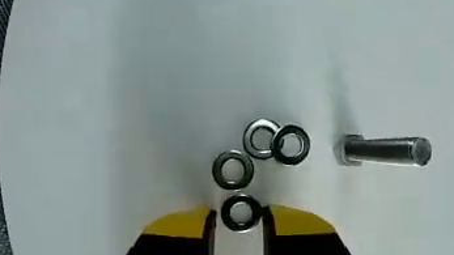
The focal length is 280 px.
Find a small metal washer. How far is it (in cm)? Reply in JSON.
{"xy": [233, 154], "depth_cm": 12.7}
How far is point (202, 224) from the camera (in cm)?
9.2
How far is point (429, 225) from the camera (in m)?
0.116
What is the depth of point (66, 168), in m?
0.127
